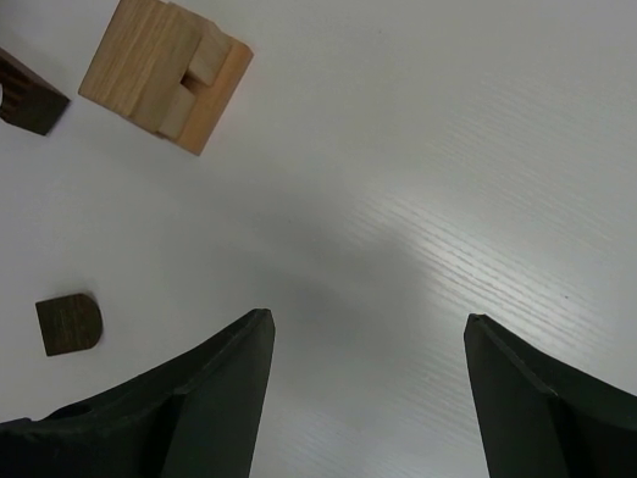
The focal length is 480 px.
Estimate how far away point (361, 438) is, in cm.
30.4
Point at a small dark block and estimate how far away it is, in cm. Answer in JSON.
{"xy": [70, 318], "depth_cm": 29.4}
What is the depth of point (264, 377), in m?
0.140
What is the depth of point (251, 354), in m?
0.125
